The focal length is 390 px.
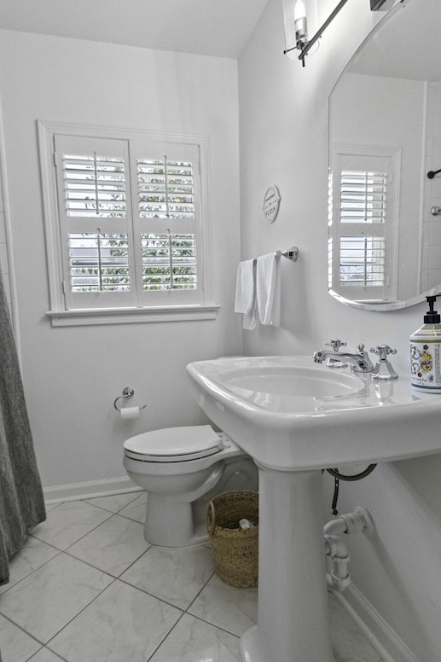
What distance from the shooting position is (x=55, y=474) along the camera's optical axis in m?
2.02

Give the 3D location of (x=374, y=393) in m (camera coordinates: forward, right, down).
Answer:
(0.87, 0.33, 0.14)

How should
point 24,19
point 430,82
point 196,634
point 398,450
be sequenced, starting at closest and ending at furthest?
point 398,450 < point 430,82 < point 196,634 < point 24,19

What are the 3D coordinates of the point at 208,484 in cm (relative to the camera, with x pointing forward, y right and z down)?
(165, -5, 65)

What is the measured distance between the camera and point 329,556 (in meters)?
1.08

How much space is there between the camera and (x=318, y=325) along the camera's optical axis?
149 cm

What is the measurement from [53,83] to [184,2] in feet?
2.36

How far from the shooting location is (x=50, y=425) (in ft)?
6.52

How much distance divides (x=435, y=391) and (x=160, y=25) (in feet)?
6.67

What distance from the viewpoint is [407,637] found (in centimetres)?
106

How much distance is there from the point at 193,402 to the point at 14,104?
68.8 inches

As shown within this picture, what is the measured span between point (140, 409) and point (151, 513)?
1.93 feet

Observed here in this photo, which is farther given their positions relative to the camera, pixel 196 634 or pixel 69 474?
pixel 69 474

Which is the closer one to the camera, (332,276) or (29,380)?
(332,276)

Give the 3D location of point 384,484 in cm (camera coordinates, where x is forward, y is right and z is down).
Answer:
(115, 47, 44)

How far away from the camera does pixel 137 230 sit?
2056 mm

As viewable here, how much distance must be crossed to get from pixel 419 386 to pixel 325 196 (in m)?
0.80

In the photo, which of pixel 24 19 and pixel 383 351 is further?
pixel 24 19

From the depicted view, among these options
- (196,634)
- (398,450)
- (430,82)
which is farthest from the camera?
(196,634)

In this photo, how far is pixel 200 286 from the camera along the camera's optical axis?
2.19m

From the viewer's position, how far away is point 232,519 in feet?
5.27

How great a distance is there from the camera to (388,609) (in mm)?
1141

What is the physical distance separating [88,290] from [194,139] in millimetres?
999
